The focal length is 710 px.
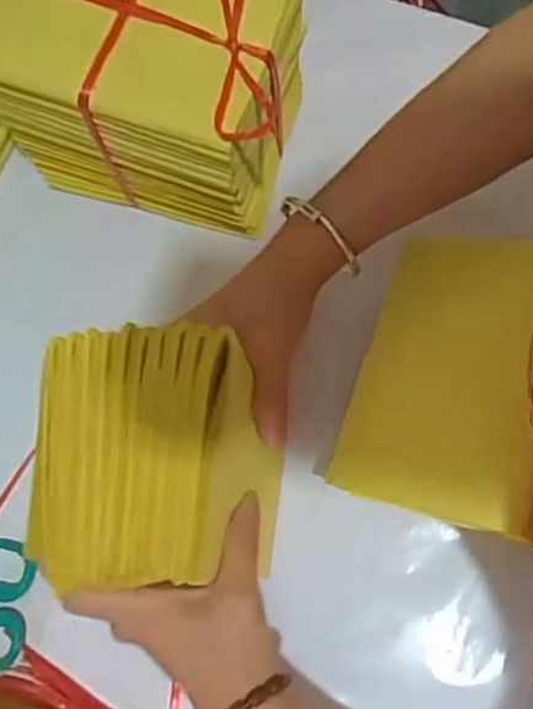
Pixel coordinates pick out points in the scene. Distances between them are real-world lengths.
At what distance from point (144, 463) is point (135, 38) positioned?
23.9 centimetres

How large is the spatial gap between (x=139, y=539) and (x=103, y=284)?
66.8 centimetres

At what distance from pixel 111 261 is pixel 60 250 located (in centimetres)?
5.9

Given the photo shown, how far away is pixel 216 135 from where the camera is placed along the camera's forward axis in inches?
15.35

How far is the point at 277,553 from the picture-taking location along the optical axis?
1.533 feet

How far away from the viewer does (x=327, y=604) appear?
0.46m

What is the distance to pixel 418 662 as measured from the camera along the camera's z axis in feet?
1.42

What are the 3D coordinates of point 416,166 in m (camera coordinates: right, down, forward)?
(0.083, -0.100, 0.381)

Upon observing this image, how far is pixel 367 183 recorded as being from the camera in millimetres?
397

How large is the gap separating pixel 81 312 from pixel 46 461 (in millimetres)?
642

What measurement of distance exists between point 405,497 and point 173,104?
243 millimetres

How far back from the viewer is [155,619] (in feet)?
1.16

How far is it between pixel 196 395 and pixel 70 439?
5.7cm

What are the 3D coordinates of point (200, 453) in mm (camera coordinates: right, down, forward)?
(-26, 44, 312)

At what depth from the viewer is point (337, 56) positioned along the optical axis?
56.0 centimetres

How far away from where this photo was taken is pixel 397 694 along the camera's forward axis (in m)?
0.43

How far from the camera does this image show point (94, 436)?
1.053 feet

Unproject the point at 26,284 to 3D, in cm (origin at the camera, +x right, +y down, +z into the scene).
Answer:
(-28.1, -8.1, 91.7)
